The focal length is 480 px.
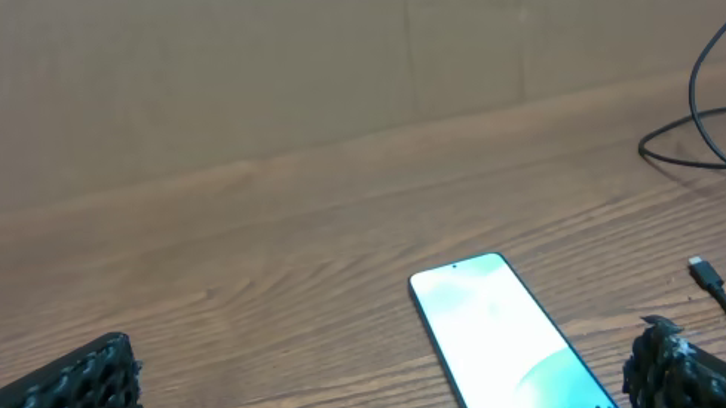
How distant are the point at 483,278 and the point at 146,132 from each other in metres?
0.446

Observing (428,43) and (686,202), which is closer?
(686,202)

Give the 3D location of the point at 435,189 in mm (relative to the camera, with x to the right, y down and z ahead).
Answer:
(71, -15, 474)

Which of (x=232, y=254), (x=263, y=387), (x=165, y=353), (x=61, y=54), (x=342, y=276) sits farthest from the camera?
(x=61, y=54)

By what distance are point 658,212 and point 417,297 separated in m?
0.215

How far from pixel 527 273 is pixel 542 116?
0.973 ft

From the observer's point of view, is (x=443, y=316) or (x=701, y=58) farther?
(x=701, y=58)

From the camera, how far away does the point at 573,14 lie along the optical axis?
604mm

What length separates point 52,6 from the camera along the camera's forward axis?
0.509 m

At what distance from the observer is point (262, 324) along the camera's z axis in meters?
0.350

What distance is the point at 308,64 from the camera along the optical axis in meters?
0.581

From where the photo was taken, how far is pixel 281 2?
54.3 cm

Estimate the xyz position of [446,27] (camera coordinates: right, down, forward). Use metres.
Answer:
(0.102, -0.218, 0.586)

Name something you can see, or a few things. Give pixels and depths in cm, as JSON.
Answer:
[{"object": "brown cardboard wall", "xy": [265, 22], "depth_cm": 55.1}]

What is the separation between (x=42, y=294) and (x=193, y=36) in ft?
1.012

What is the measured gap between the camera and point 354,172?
53.0 cm

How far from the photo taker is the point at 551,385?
264 millimetres

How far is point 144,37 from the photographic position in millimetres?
537
